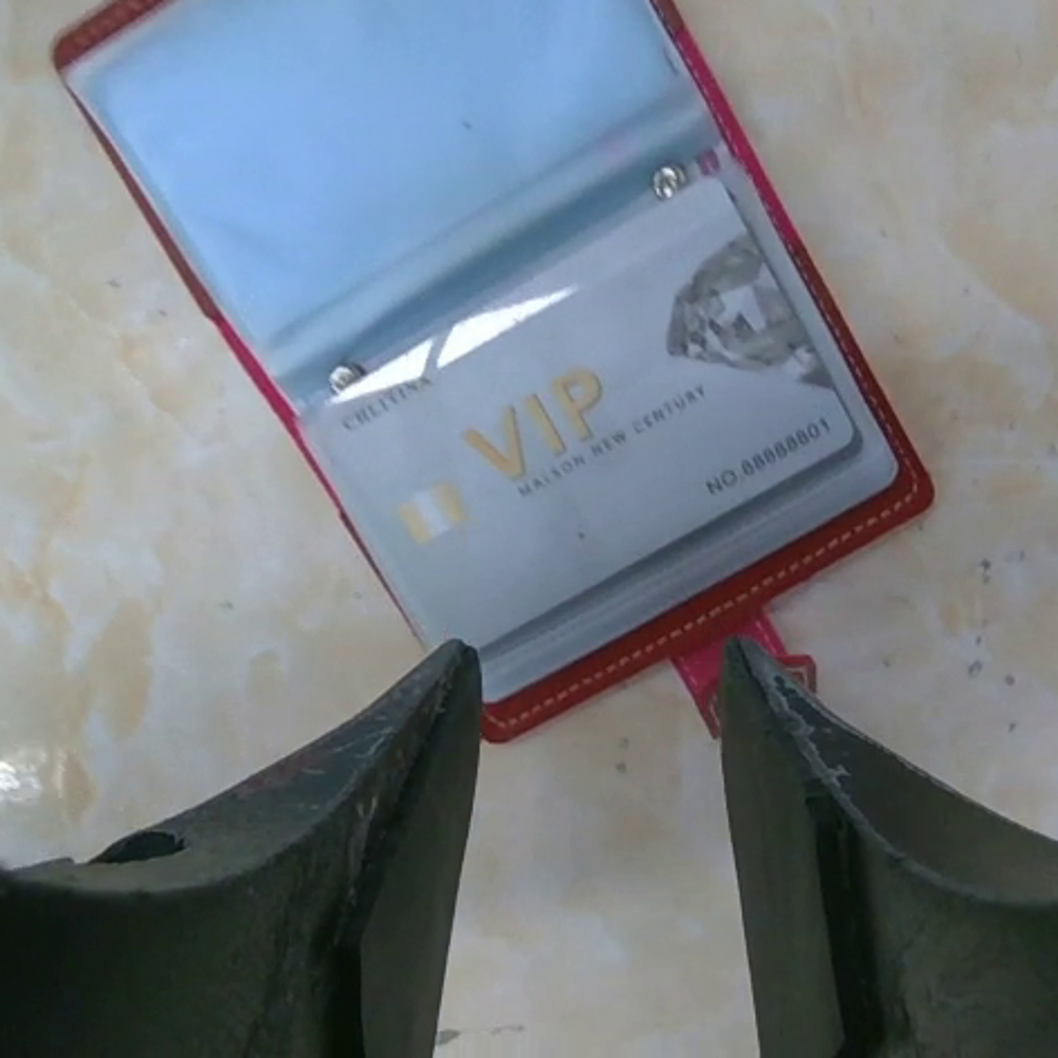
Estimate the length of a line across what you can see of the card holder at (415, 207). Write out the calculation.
True span ~ 10.0 cm
Edges: (296, 442), (759, 162)
Span in the image = sqrt((759 - 296)**2 + (442 - 162)**2) = 541 px
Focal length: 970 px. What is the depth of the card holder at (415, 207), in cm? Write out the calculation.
Depth = focal length * true span / span in the image = 970 * 10.0 / 541 = 17.9 cm
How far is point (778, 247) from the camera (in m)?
0.17
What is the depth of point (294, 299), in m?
0.18
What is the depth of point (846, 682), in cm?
19.9
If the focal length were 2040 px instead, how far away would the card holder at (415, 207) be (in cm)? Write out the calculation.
Depth = focal length * true span / span in the image = 2040 * 10.0 / 541 = 37.7 cm
